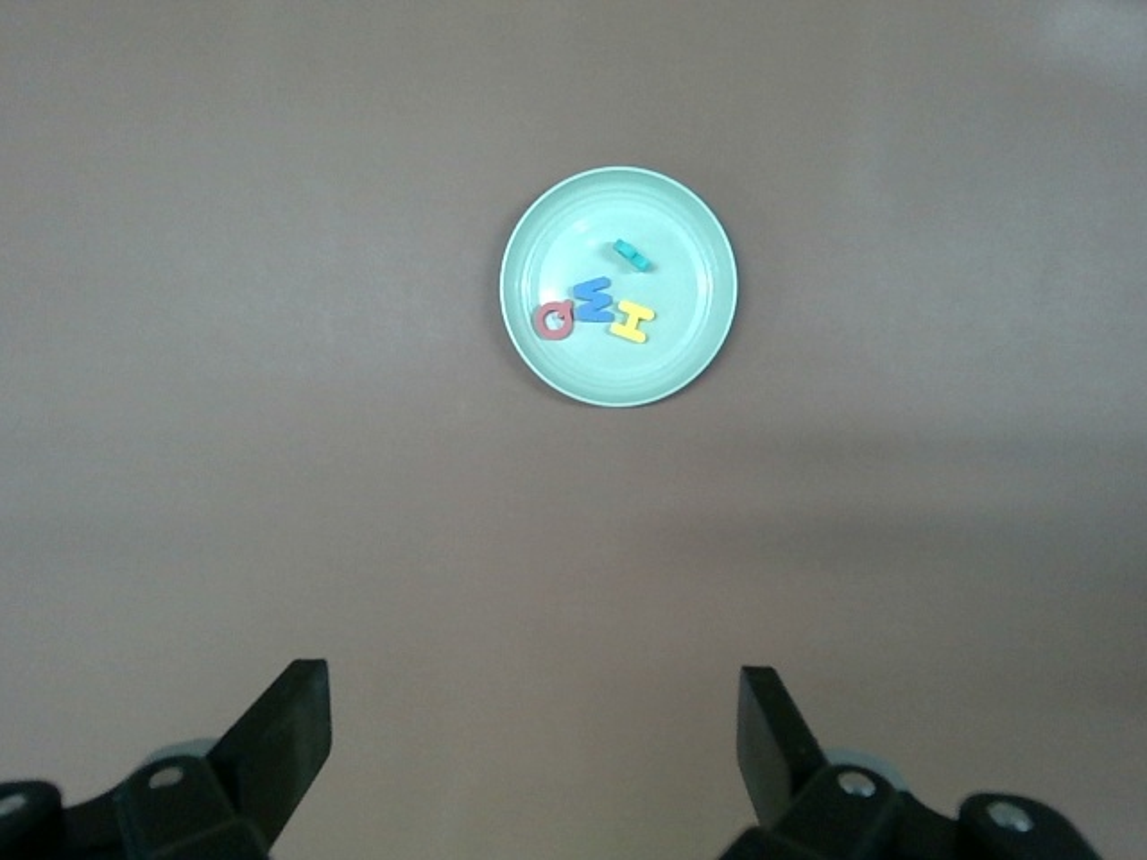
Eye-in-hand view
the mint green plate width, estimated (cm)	19.9
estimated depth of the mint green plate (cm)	60.2
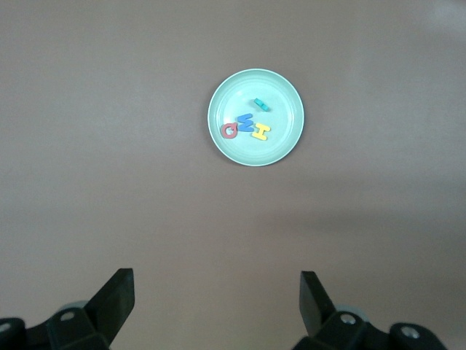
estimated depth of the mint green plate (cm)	60.2
